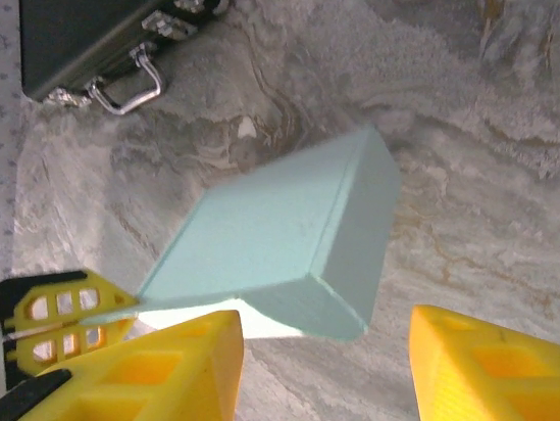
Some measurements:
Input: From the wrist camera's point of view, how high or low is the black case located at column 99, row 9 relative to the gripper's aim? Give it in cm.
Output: up: 6
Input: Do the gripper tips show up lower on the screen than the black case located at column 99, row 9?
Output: yes
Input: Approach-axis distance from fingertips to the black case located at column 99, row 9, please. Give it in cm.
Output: 32
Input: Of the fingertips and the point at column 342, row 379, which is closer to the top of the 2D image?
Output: the fingertips
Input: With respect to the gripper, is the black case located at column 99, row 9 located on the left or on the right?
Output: left
